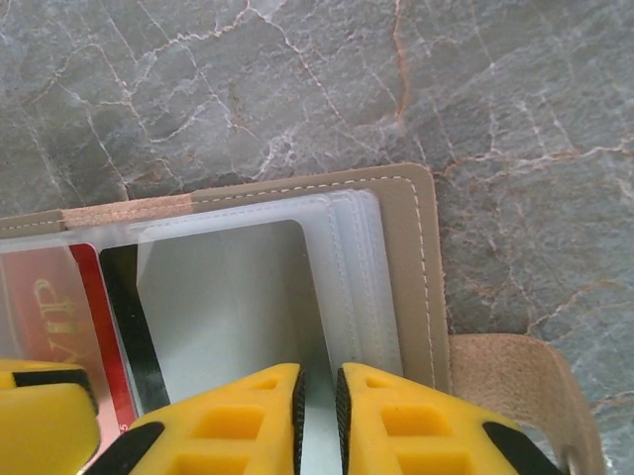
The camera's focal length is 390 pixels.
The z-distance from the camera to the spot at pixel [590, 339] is 83 millimetres.
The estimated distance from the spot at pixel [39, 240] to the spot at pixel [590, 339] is 141 millimetres.
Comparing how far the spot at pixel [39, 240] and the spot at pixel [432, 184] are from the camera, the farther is the spot at pixel [39, 240].
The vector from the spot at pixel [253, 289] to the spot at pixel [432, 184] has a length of 48 millimetres.
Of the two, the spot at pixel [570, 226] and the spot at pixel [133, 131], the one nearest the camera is the spot at pixel [570, 226].
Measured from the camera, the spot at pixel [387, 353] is 89 millimetres away.
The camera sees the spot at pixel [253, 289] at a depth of 92 millimetres.
